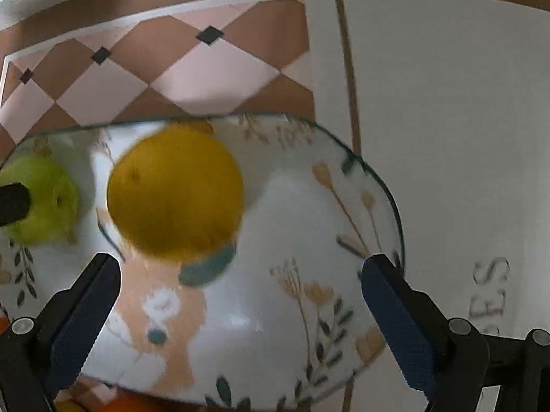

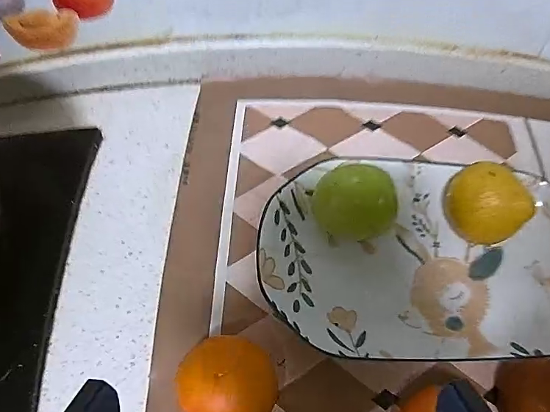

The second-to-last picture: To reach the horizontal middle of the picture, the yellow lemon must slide right.
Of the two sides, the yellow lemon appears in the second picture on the right.
